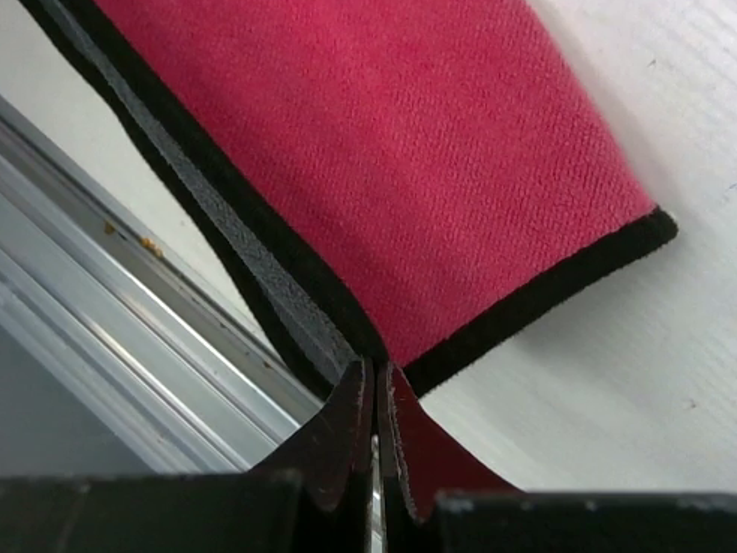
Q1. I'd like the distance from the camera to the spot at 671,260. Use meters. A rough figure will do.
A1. around 0.18 m

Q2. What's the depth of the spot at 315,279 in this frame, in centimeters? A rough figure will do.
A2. around 16 cm

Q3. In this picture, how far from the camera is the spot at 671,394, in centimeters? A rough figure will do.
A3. around 19 cm

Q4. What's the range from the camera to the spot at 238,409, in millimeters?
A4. around 273 mm

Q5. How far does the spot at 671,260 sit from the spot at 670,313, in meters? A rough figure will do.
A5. around 0.02 m

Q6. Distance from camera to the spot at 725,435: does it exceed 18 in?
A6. no

